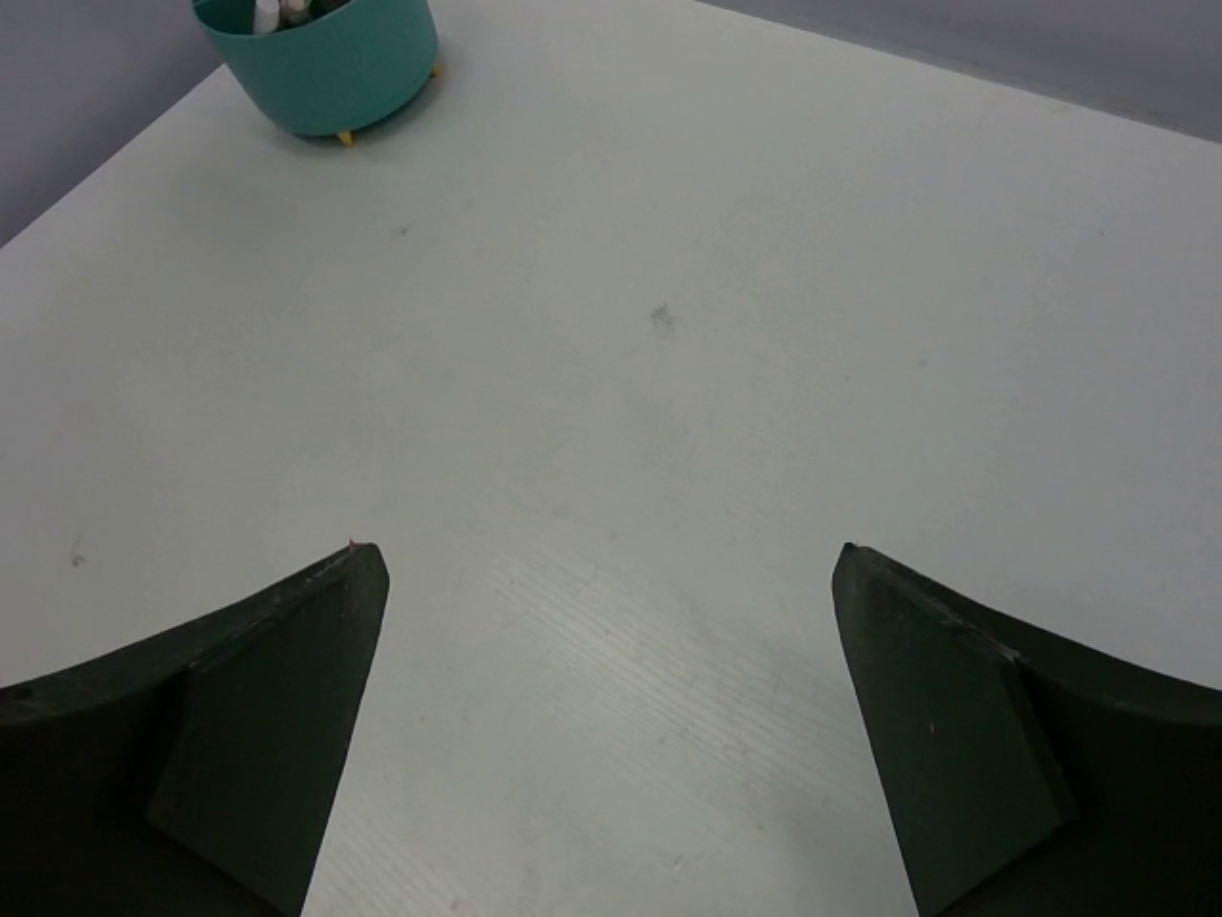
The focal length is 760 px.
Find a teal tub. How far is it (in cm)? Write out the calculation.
Pixel: (340, 71)
Edges: (231, 70), (432, 70)
Apparent span = 432 - 231 = 201 px
Real span ≈ 13.2 cm
Depth = focal length · real span / apparent span = 760 · 13.2 / 201 = 49.9 cm
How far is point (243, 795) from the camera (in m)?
0.09
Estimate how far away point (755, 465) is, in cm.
37.3
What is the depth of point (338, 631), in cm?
12.4
